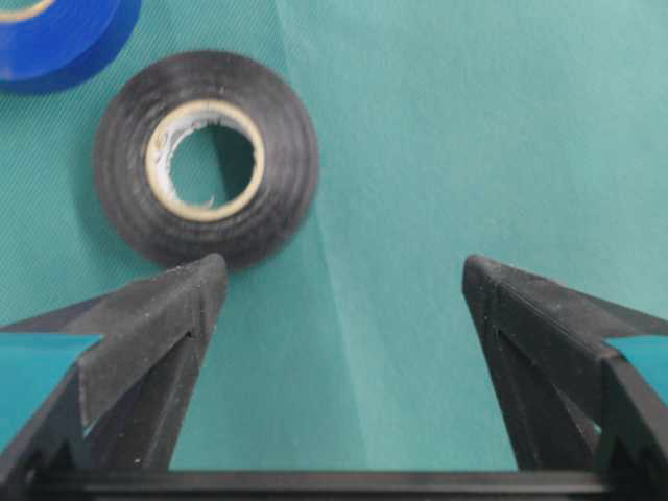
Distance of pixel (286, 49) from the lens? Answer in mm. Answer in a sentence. Pixel (286, 49) appears at a camera distance of 225 mm.
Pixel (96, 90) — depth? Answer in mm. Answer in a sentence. Relative to the camera, pixel (96, 90) sits at a depth of 224 mm.
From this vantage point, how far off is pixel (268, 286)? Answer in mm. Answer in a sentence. Looking through the camera, pixel (268, 286) is about 220 mm away.
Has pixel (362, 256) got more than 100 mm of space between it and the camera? Yes
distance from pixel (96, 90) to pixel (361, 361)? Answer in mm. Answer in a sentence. Going straight from pixel (96, 90) to pixel (361, 361) covers 127 mm.
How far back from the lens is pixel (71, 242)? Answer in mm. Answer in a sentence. By my estimate, pixel (71, 242) is 220 mm from the camera.
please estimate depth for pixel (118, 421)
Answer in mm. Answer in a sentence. The distance from the camera to pixel (118, 421) is 132 mm.
